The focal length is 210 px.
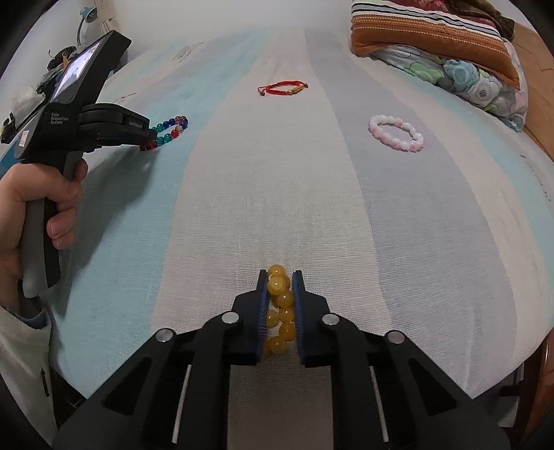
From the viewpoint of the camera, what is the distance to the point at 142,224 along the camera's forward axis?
14.5 cm

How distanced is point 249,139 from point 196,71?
466mm

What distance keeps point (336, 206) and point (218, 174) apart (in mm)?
100

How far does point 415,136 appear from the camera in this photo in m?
0.21

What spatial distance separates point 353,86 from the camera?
1.048 feet

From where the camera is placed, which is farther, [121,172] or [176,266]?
[121,172]

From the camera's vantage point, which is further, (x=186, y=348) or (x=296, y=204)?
(x=296, y=204)

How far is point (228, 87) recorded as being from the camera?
1.019 feet

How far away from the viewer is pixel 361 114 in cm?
23.8

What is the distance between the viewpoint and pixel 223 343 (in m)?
0.06

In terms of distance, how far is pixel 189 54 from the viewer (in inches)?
24.25

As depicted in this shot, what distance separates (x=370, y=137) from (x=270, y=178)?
0.13 metres

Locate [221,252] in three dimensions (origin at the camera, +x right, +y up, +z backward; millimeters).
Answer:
(-40, -17, -133)

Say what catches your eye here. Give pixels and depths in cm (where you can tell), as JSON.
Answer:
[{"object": "pink bead bracelet", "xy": [396, 133]}, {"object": "yellow bead bracelet", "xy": [279, 305]}, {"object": "striped bedsheet", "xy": [312, 194], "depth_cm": 15.8}, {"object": "red cord bracelet", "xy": [282, 87]}]

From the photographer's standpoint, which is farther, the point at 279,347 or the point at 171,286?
the point at 171,286

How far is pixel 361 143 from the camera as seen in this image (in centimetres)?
19.7

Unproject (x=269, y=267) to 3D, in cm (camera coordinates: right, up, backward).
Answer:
(-0.7, -2.4, -12.0)

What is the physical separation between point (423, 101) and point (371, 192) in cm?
36.6
